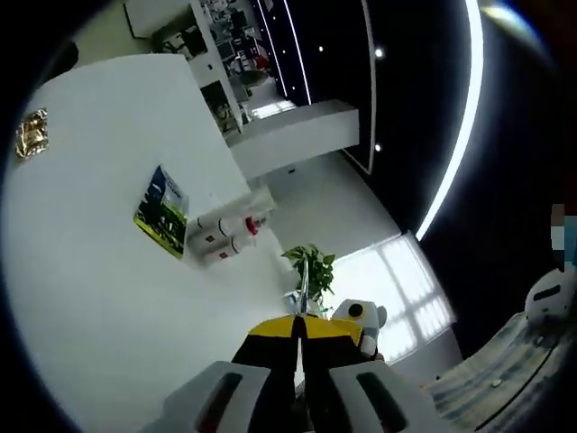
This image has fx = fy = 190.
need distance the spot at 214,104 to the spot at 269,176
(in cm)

Roughly 185.8 cm in a straight line.

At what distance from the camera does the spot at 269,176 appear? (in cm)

The spot at 269,176 sits about 379.1 cm away.

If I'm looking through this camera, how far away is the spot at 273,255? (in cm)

The spot at 273,255 sits about 125.3 cm away.

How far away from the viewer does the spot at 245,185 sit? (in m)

It's 1.125 m away.

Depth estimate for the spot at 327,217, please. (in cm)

About 312.0 cm from the camera.

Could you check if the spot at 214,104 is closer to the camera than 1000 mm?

no

